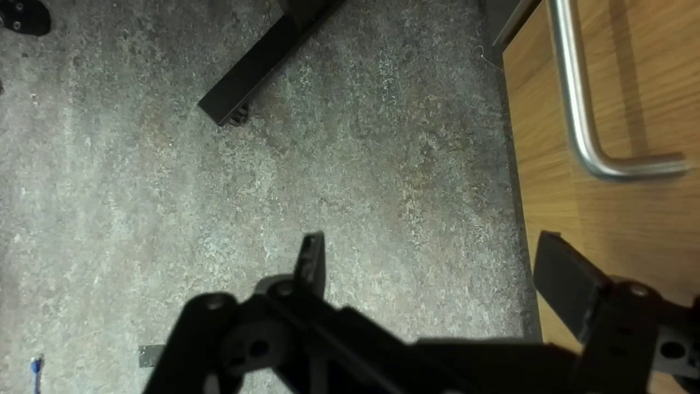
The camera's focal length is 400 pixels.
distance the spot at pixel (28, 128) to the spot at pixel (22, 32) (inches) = 9.1
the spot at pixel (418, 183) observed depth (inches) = 35.0
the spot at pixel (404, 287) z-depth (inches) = 34.6
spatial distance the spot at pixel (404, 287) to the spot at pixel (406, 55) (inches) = 20.3
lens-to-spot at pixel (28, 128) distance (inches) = 38.3
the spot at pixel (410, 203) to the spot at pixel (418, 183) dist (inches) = 1.9
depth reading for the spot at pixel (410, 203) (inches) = 34.9
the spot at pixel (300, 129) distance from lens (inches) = 36.1
